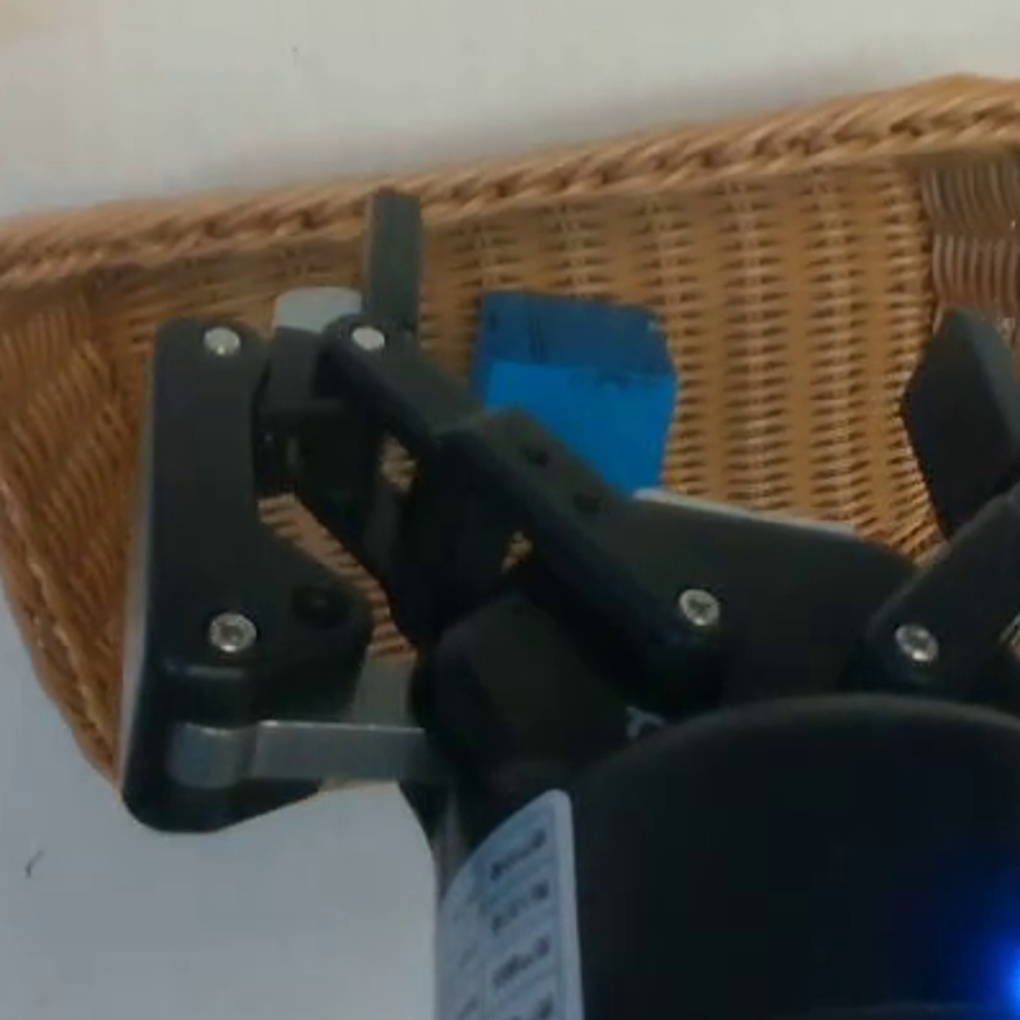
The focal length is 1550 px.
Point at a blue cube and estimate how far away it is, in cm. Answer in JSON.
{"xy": [588, 365], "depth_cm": 40.2}
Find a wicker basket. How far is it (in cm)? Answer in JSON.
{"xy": [798, 239], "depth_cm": 44.4}
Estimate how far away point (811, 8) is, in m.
0.421
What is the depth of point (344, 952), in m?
0.594
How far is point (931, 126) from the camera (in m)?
0.377
